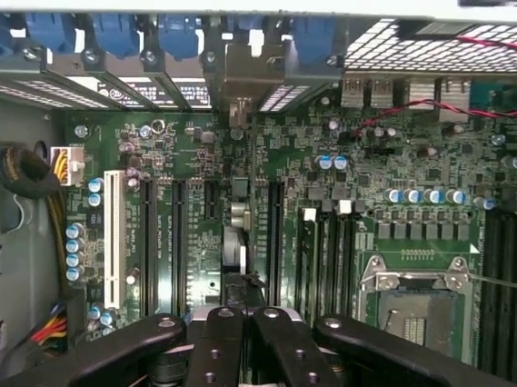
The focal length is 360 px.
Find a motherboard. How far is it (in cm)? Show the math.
Pixel: (352, 216)
Edge pixels: (68, 206), (484, 232)
Size in the image = sqrt((484 - 68)**2 + (232 - 206)**2) = 417 px
Actual size ~ 27.4 cm
Distance = focal length * actual size / size in the image = 360 * 27.4 / 417 = 23.7 cm
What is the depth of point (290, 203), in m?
0.232
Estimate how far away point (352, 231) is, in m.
0.230
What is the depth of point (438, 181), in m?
0.232
